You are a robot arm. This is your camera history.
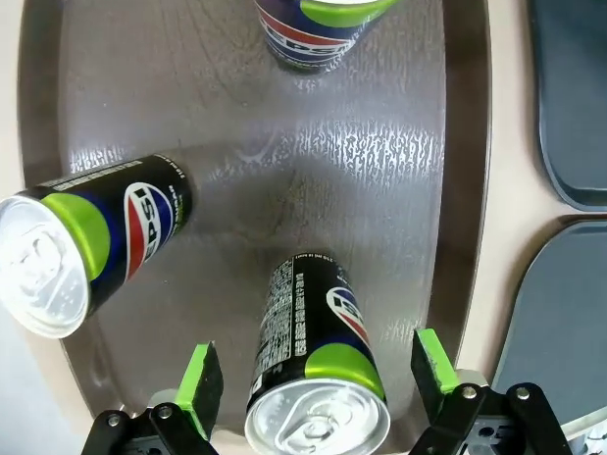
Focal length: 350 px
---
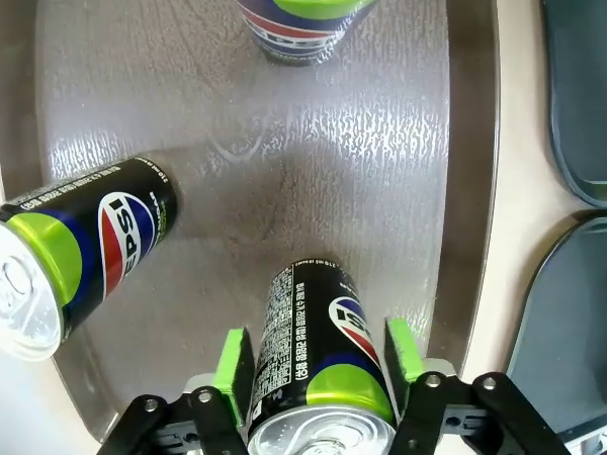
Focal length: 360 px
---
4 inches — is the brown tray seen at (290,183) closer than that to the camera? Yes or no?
No.
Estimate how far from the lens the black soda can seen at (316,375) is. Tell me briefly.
Around 4.0 inches.
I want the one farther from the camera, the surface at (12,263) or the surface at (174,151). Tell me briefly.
The surface at (174,151), it's more distant.
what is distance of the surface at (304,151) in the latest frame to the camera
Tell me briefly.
Roughly 7.5 inches from the viewpoint.
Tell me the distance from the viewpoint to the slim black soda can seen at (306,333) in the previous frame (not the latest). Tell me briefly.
Close to 5.0 inches.
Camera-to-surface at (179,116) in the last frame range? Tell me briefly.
That's 7.2 inches.
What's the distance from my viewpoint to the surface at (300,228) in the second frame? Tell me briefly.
The depth is 8.0 inches.
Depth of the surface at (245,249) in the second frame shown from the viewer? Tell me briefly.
Roughly 8.2 inches from the viewpoint.
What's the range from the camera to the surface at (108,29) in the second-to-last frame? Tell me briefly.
The depth is 6.9 inches.
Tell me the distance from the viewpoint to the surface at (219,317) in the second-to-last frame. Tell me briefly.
9.1 inches or so.
